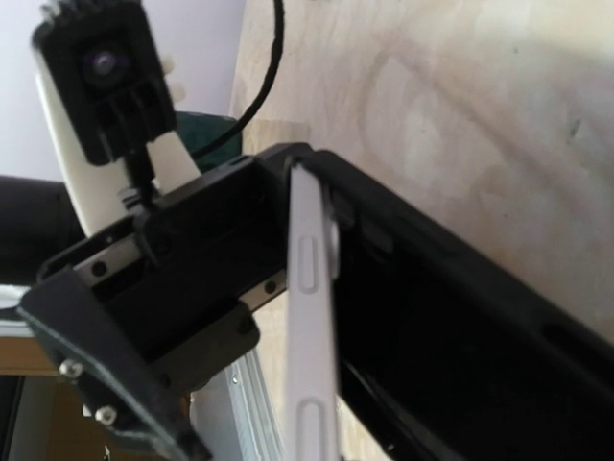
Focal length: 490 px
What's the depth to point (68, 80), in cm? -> ~13.2 centimeters
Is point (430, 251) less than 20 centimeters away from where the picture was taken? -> yes
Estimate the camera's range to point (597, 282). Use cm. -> ~11.2 centimeters
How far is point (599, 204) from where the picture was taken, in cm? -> ~11.2 centimeters
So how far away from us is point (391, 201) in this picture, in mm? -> ~106 millimeters
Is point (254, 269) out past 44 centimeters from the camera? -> no
